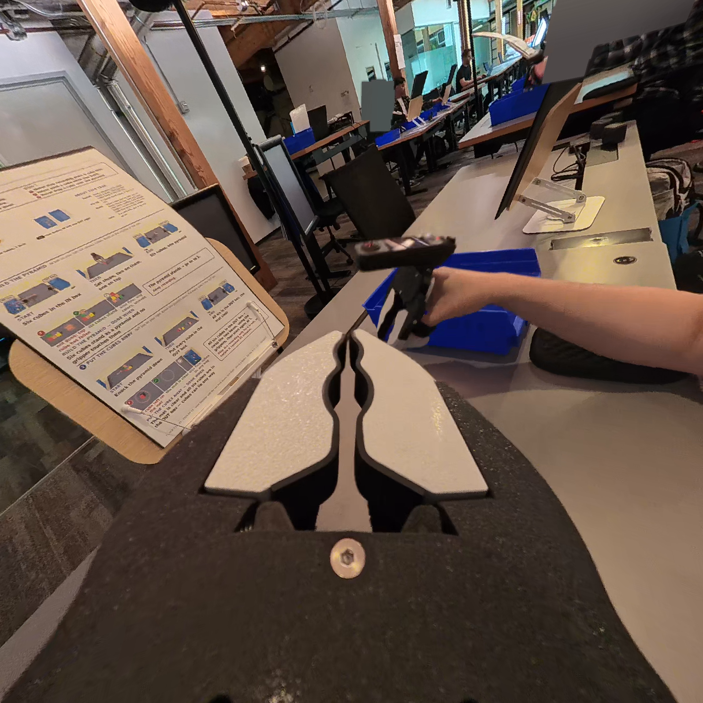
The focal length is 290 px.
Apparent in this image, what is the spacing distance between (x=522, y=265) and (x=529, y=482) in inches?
25.33

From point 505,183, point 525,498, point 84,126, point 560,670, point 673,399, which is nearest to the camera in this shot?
point 560,670

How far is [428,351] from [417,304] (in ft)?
0.76

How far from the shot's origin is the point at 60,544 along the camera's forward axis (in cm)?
154.1

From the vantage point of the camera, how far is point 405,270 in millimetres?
417

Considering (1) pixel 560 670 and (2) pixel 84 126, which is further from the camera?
(2) pixel 84 126

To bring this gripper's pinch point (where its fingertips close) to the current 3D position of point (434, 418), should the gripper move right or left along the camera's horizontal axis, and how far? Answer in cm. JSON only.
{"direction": "right", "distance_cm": 2.4}

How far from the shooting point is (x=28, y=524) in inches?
68.76

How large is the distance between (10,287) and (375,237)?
4.084ft

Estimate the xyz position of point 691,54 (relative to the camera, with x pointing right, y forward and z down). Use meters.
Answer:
(1.328, 1.151, -1.161)

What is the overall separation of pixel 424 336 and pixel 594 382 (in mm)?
255

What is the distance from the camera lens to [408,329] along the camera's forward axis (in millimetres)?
408

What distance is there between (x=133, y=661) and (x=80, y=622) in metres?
0.01

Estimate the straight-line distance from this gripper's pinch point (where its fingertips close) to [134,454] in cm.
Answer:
41.4

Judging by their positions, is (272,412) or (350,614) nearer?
(350,614)

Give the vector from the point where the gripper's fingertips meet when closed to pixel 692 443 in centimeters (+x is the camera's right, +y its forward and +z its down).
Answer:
(38.6, 18.9, 11.1)

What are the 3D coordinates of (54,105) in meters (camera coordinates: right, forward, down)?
(-2.880, 2.856, -2.377)

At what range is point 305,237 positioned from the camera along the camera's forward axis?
3.478 ft

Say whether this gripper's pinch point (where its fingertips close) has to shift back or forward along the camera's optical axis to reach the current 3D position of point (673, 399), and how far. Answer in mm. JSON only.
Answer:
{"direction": "forward", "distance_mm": 230}

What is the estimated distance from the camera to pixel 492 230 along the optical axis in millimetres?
992

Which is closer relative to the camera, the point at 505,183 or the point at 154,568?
the point at 154,568

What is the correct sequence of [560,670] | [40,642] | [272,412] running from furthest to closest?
[40,642]
[272,412]
[560,670]

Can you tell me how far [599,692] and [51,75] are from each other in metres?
4.73

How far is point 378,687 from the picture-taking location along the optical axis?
3.7 centimetres

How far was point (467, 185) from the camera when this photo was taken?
1469mm

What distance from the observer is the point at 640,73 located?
125.7cm

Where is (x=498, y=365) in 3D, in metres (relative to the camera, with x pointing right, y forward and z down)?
(0.257, 0.514, 0.024)
